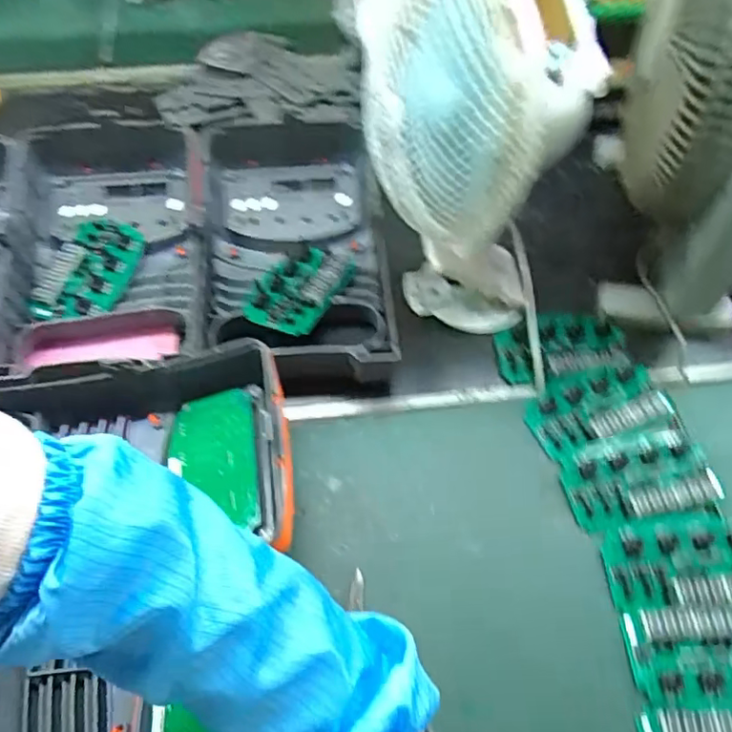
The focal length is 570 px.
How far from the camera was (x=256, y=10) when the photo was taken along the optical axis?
113.0cm

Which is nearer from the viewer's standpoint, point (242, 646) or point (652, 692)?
point (242, 646)

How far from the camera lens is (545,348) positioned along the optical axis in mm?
652

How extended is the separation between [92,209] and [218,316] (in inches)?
8.62

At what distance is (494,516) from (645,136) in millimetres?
493

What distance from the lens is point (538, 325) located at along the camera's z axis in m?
0.661

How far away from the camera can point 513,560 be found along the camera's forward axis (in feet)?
1.647

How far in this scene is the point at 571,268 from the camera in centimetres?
77.8

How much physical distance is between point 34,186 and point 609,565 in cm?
74.3

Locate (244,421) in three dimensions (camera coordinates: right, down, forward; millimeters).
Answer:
(-114, 56, 530)

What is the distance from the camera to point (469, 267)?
66.2 cm

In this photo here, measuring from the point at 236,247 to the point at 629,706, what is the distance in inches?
24.72

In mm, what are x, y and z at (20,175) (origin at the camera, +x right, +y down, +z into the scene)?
(-398, -210, 700)

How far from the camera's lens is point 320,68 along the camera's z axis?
0.995m

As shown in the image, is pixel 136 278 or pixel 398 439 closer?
pixel 398 439

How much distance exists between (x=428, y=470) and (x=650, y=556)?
0.216 metres

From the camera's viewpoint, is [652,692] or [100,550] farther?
[652,692]

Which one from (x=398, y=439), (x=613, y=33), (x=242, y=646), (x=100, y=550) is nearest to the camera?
(x=100, y=550)

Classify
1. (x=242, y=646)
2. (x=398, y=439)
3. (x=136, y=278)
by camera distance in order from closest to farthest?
1. (x=242, y=646)
2. (x=398, y=439)
3. (x=136, y=278)

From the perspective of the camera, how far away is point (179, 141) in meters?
0.721

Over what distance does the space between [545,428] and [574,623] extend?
19.3cm

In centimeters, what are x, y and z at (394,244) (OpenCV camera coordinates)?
(3.5, -13.9, 73.2)

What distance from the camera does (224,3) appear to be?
1094mm
